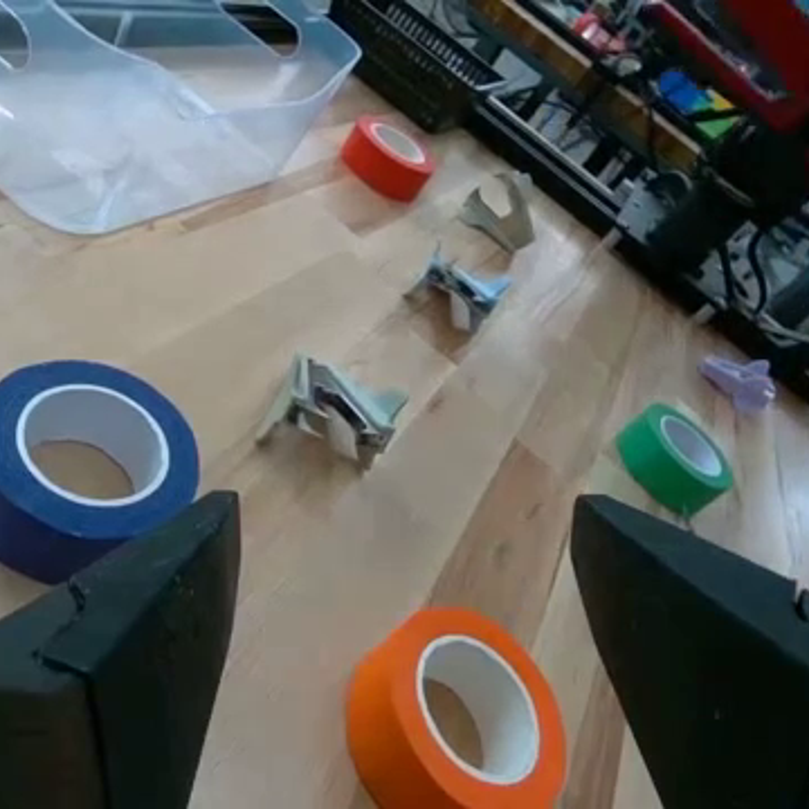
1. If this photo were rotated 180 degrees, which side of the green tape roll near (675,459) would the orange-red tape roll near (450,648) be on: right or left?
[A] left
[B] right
B
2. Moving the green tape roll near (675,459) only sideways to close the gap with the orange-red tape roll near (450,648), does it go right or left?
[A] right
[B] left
B
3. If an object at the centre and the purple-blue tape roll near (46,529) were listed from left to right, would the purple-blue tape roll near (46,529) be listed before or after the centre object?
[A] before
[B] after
A
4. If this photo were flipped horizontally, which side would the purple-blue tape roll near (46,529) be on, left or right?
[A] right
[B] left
A
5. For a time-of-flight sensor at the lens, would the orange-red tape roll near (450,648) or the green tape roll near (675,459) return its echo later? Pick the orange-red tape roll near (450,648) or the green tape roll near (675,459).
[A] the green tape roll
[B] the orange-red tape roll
A
